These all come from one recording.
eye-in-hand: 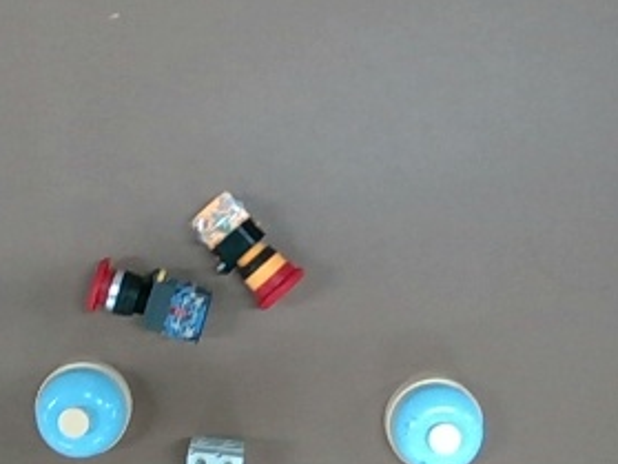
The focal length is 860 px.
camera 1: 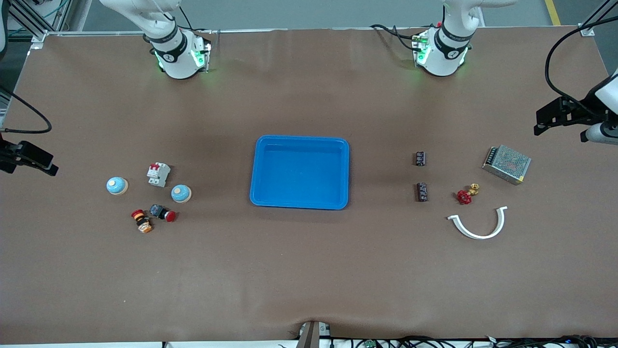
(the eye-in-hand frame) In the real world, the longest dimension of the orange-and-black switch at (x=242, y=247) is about 2.9 in.
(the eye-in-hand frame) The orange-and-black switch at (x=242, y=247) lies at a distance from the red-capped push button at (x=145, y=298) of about 2.8 in.
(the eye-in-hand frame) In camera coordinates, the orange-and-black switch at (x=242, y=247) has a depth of 21.9 in.
